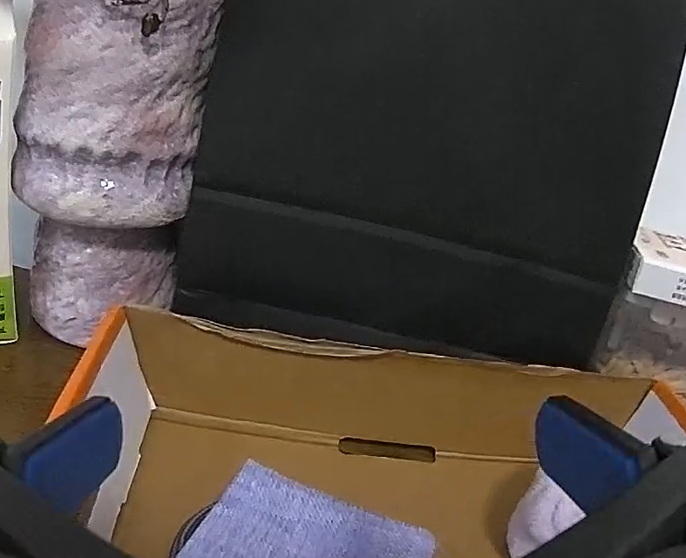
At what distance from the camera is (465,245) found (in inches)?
14.09

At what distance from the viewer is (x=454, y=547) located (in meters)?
0.313

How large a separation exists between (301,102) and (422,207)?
8.7 centimetres

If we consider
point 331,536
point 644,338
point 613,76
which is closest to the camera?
point 331,536

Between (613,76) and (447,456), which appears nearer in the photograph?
(613,76)

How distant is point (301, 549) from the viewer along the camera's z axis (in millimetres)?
264

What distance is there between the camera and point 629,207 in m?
0.334

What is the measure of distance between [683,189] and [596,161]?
17.0cm

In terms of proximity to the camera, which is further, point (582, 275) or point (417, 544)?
point (582, 275)

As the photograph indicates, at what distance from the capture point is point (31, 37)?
329 mm

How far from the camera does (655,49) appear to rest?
300 mm

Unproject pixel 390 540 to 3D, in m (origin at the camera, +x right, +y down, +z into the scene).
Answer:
(0.022, 0.117, 0.276)

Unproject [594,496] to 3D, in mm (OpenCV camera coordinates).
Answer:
(47, 41, 112)

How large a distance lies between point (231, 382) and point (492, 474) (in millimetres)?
163

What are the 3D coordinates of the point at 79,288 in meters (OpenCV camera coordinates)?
(-0.167, 0.007, 0.390)

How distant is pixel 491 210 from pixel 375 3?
12.8 cm

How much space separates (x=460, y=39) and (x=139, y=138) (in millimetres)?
183

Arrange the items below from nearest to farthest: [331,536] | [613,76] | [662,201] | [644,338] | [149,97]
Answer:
[331,536], [613,76], [149,97], [644,338], [662,201]

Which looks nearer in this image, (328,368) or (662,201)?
(328,368)

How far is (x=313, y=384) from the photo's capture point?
35.7 centimetres

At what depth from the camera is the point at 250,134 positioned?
349 mm

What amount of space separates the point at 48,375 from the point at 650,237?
390 mm

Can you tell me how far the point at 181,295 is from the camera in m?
0.384
